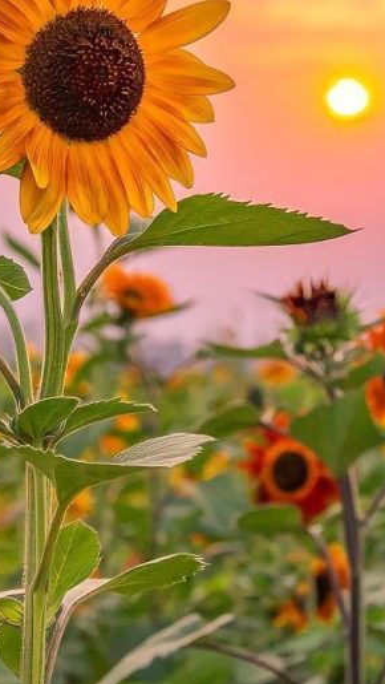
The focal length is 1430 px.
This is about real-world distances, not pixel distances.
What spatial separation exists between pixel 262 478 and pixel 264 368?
2220mm

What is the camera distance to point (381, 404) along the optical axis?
204cm

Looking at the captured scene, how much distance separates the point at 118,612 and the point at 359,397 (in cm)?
152

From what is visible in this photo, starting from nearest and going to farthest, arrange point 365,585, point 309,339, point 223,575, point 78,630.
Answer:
point 309,339 < point 365,585 < point 78,630 < point 223,575

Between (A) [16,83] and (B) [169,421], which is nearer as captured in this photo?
(A) [16,83]

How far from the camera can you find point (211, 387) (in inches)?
191

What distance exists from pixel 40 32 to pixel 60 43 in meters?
0.02

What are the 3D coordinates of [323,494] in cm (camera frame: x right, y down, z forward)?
(20, 24, 226)

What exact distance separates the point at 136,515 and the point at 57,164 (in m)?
2.15

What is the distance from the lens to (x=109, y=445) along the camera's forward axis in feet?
11.2

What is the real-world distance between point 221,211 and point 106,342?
1.98 metres

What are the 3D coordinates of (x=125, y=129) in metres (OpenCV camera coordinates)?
(-0.04, -0.14, 0.92)

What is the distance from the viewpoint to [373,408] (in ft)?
6.68

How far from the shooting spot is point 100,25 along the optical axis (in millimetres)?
893

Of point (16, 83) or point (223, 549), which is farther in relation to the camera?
point (223, 549)

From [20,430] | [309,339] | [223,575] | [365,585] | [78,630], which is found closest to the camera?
[20,430]

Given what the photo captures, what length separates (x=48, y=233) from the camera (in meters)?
0.86

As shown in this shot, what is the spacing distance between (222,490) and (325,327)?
784mm

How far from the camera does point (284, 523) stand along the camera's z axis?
1646 mm

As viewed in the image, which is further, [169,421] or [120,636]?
[169,421]

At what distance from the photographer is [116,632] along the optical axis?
2462mm

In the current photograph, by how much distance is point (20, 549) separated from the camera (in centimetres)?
249

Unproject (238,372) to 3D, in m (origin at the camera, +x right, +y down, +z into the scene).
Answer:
(0.17, 0.11, 5.19)
